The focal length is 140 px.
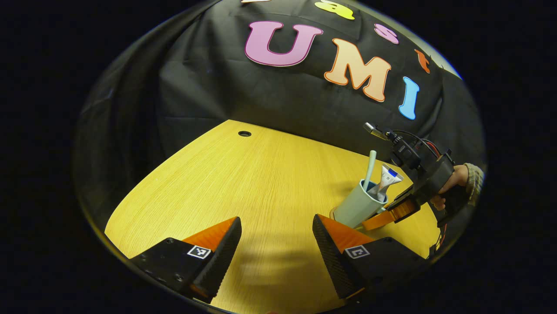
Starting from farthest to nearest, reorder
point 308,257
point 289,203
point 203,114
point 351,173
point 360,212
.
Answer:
point 203,114 > point 351,173 > point 289,203 > point 360,212 > point 308,257

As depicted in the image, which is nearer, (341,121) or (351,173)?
(351,173)

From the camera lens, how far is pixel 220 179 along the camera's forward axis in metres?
0.322

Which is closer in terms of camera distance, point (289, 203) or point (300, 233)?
point (300, 233)

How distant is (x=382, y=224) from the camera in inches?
7.71

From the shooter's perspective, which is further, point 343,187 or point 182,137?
point 182,137

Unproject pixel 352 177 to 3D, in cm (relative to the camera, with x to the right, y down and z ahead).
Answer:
(28.2, 8.0, 48.0)

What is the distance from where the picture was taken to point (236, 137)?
21.58 inches

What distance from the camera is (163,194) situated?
223mm

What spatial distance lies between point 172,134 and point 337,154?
0.988m

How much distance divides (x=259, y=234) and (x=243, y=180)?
163mm

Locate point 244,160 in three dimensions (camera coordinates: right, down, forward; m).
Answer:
(-0.107, 0.003, 0.420)

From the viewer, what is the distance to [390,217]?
0.182 metres

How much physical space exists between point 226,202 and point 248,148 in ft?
0.885

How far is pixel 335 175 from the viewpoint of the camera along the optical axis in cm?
46.5

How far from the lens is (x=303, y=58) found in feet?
1.528

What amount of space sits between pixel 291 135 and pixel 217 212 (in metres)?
0.566

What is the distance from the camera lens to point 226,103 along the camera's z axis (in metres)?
0.629

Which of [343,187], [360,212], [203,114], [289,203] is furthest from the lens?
[203,114]

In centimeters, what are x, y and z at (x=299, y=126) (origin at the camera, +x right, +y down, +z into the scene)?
(10.2, -19.1, 68.8)

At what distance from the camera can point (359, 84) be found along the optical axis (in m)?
0.513

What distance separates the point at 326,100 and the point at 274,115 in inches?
10.65

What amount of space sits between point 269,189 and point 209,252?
0.892ft
